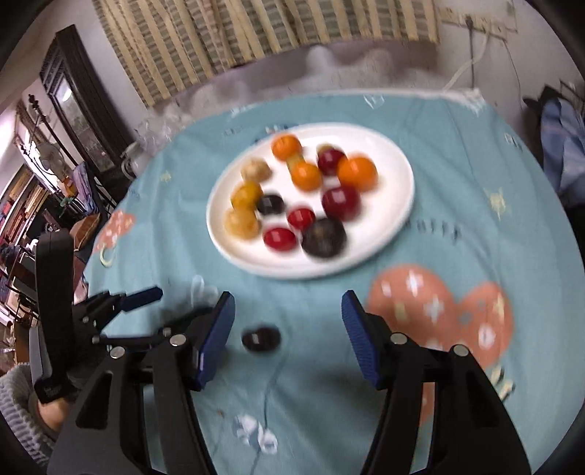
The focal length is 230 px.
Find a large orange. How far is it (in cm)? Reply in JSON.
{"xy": [285, 145], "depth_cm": 30.9}
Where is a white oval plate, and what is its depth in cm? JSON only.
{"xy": [387, 205], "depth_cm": 22.7}
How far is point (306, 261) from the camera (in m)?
0.223
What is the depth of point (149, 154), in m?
0.890
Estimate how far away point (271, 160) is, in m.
0.339
